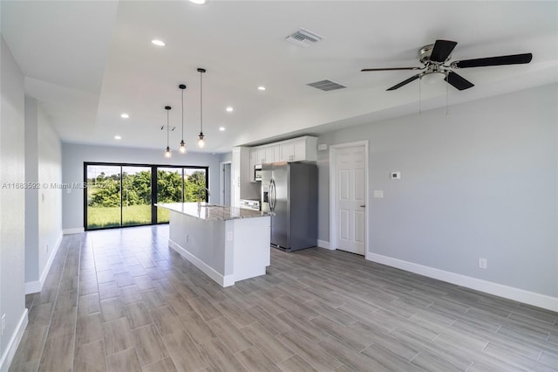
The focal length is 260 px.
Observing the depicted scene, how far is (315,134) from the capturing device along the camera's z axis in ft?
18.2

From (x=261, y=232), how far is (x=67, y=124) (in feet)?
13.3

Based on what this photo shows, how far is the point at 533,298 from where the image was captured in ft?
9.72

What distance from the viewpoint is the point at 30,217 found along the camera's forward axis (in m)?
3.34

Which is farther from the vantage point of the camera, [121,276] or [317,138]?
[317,138]

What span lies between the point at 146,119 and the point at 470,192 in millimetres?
6050

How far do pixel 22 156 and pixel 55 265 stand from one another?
2.72m

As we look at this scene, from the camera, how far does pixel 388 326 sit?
99.7 inches

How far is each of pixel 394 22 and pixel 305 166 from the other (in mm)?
3419

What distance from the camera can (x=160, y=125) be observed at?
6.07m

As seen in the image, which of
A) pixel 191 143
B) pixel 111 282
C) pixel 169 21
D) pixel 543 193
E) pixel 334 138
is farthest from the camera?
pixel 191 143

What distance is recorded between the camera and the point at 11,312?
213 centimetres

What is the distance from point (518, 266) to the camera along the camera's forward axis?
308cm

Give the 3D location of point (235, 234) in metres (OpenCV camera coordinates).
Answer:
(-0.60, 0.67, 3.59)

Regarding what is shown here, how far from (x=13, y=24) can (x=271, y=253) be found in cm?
446

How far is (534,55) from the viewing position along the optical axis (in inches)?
97.6

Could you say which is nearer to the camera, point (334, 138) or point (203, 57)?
point (203, 57)

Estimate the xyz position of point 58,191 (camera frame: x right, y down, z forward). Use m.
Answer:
(-5.04, 0.13, 5.93)

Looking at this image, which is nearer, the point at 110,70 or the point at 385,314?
the point at 385,314

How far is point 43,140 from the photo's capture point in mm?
3846

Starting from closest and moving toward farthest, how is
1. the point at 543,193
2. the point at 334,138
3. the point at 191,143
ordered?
the point at 543,193 < the point at 334,138 < the point at 191,143

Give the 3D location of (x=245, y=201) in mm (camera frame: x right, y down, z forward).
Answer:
(-871, 396, 6715)

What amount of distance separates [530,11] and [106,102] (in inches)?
227
